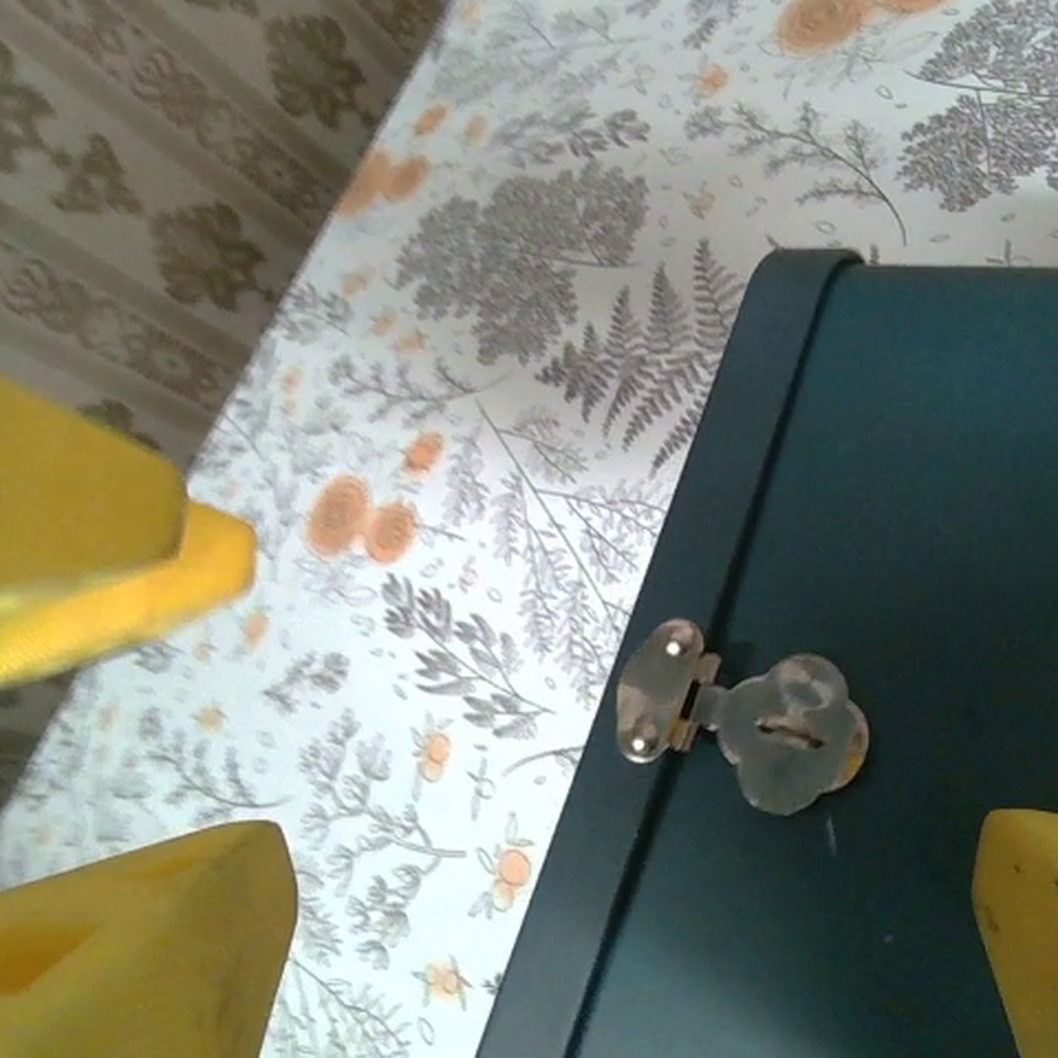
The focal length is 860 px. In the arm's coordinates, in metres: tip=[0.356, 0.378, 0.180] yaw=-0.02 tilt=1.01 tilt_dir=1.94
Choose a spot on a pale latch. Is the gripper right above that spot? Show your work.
Pale latch: at (759, 735)
Spot straight below the gripper: (763, 876)
Offset right in the image ≈ 0.003 m
Offset up in the image ≈ 0.019 m
Image right, in the arm's axes = (cos(yaw), sin(yaw)) = (cos(-0.02), sin(-0.02)) = (1.000, -0.020)
Image up, in the arm's axes = (-sin(yaw), cos(yaw)) = (0.020, 1.000)
Move = offset right × image right + offset up × image up = 0.003 × (1.000, -0.020) + 0.019 × (0.020, 1.000) = (0.003, 0.019) m
Goal = tip + move = (0.356, 0.378) + (0.003, 0.019) = (0.359, 0.397) m
Distance to move = √(0.003² + 0.019²) = 0.019 m
Lined up (within 0.02 m)? 0.019 < 0.02, so yes
